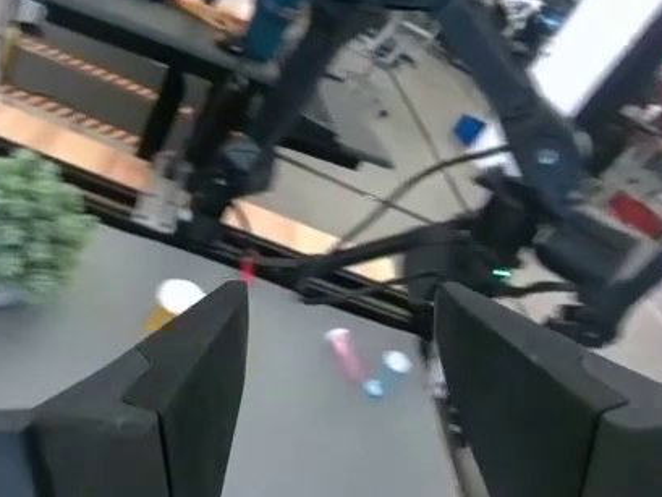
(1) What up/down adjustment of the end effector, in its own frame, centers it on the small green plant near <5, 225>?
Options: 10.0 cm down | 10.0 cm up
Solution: 10.0 cm down
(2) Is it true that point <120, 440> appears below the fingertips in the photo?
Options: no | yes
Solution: yes
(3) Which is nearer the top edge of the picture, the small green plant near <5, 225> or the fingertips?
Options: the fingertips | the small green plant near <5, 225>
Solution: the small green plant near <5, 225>
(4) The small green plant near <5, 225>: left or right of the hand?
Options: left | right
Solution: left
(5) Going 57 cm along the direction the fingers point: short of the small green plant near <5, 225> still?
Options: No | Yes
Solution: No
